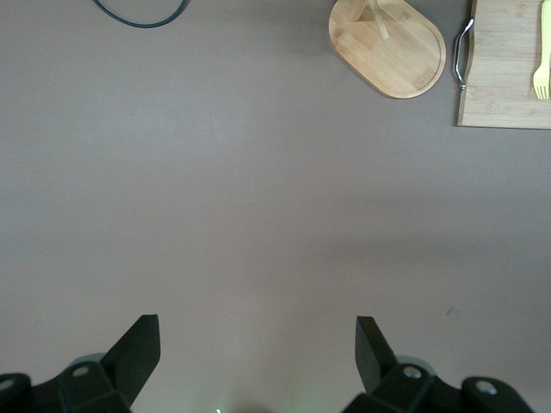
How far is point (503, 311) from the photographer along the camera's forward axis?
65.4 centimetres

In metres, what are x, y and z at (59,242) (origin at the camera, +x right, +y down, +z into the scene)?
(-0.429, 0.063, 0.650)

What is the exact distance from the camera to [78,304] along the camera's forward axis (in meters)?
0.67

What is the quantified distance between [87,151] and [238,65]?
12.73 inches

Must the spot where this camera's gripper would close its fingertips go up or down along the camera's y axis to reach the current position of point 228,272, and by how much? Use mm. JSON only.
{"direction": "down", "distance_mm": 59}

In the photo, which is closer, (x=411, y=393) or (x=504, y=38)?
(x=411, y=393)

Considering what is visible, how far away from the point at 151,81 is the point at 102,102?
0.323ft

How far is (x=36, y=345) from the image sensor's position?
0.69 metres

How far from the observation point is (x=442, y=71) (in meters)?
0.58

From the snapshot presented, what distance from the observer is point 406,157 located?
61.0 cm

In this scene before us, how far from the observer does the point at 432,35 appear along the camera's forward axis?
0.56m

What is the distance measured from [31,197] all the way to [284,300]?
529mm

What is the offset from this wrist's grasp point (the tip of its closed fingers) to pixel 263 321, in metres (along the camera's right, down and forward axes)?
(-0.020, 0.161, 0.504)

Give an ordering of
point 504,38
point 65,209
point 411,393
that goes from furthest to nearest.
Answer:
point 65,209 > point 504,38 > point 411,393

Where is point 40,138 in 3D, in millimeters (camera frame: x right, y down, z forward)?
(-445, -133, 617)

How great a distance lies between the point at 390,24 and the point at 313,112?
0.631 feet

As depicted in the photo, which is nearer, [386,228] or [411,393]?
[411,393]

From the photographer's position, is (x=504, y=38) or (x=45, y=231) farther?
(x=45, y=231)

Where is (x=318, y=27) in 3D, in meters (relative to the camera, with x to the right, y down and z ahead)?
(0.071, -0.317, 0.576)

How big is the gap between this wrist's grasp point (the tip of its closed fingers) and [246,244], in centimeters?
48.1

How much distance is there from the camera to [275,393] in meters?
0.69

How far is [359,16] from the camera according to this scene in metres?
0.56

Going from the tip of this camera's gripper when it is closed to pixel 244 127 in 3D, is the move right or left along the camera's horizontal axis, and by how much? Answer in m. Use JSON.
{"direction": "left", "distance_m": 0.050}

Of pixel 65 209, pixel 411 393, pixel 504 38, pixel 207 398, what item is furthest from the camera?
pixel 207 398

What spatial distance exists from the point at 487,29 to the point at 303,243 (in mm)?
482

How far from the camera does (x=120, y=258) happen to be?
0.65 meters

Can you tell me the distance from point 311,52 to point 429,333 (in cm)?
58.4
